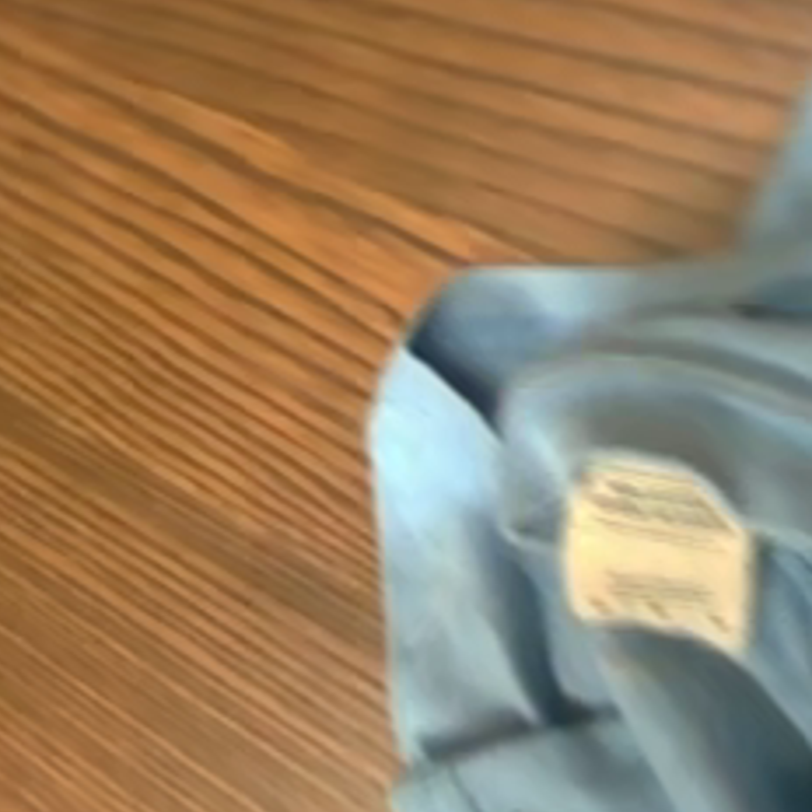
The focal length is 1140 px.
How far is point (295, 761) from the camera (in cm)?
23.3
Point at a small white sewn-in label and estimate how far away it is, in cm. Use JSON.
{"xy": [659, 551], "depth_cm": 16.4}
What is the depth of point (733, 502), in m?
0.15
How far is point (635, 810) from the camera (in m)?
0.19
